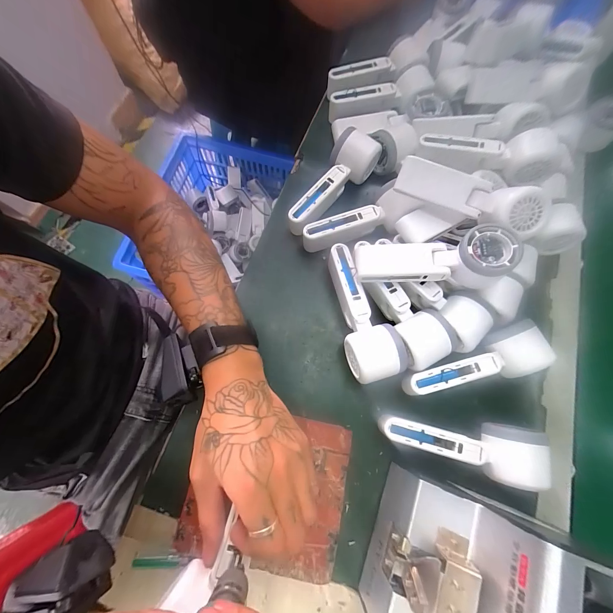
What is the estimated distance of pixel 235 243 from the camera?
0.856m

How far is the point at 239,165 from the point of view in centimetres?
83.4

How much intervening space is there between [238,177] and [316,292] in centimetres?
63.3

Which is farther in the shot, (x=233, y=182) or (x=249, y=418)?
(x=233, y=182)

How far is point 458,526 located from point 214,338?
261mm

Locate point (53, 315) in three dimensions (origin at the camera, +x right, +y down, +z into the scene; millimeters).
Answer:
(-255, 9, 286)

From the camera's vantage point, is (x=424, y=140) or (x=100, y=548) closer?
(x=100, y=548)

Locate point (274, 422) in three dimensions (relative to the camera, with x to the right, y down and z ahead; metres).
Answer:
(-0.027, 0.098, 0.241)

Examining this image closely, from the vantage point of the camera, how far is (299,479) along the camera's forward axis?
0.222m

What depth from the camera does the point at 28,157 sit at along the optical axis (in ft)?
0.708

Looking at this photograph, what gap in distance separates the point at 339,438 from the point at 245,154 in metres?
0.773

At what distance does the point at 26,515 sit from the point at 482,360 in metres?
1.281

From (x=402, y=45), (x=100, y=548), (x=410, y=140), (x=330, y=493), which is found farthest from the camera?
(x=402, y=45)

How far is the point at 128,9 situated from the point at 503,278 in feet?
4.755

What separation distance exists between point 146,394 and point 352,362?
1.000 feet

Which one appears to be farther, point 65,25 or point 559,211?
point 65,25

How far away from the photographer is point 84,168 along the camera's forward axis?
251 mm

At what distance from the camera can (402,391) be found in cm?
34.1

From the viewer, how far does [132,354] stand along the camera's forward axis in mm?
408

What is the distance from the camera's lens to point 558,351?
367 millimetres

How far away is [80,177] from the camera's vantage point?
9.86 inches

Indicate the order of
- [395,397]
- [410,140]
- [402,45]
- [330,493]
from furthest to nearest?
[402,45] → [410,140] → [395,397] → [330,493]

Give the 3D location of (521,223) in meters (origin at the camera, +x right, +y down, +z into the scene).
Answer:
(0.236, -0.091, 0.312)
